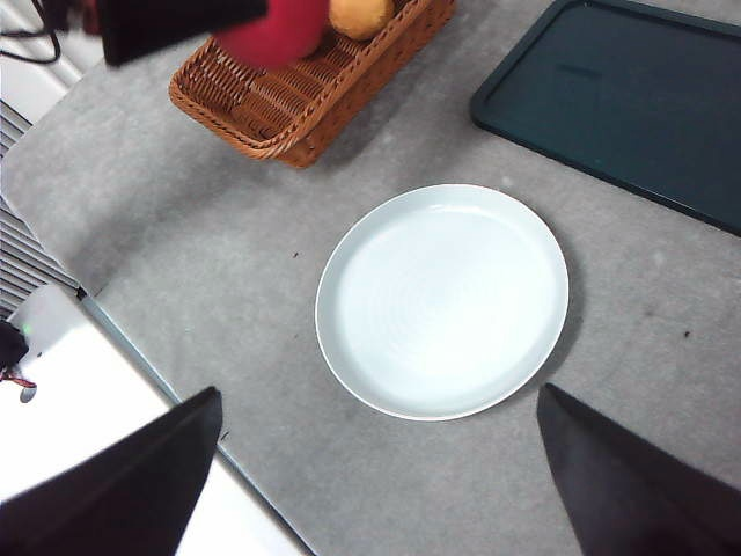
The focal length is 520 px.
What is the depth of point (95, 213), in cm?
57.8
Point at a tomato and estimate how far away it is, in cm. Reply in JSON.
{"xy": [279, 28], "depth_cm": 27.0}
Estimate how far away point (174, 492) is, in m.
0.099
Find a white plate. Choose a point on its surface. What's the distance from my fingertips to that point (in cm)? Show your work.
Where the fingertips would meet: at (383, 401), depth ≈ 12.3 cm
White plate: at (360, 349), depth ≈ 39.2 cm
Forward = object depth − fingertip depth = 39.2 − 12.3 = 26.9 cm
Right of the fingertips ≈ -1.5 cm
Down from the fingertips ≈ 2.5 cm
Distance = √(forward² + right² + down²) = √(26.9² + (-1.5)² + 2.5²) = 27.1 cm
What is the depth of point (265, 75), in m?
0.573
